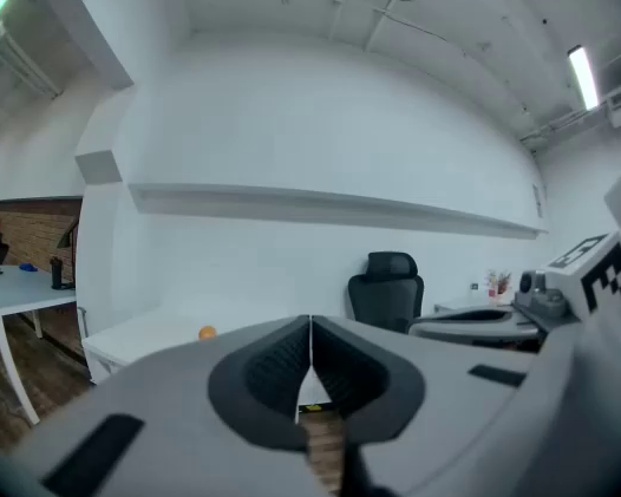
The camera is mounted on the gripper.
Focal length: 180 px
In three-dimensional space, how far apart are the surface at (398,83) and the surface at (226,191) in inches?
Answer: 66 inches.
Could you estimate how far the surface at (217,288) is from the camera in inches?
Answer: 39 inches.
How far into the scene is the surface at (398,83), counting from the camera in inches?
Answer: 42 inches.
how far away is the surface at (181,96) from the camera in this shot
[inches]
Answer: 31 inches.
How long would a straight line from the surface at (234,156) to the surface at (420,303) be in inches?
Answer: 57 inches.
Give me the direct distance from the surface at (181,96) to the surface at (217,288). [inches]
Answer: 51 inches.
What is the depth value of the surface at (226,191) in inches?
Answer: 38 inches.
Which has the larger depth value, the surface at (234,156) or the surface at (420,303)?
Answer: The surface at (420,303).
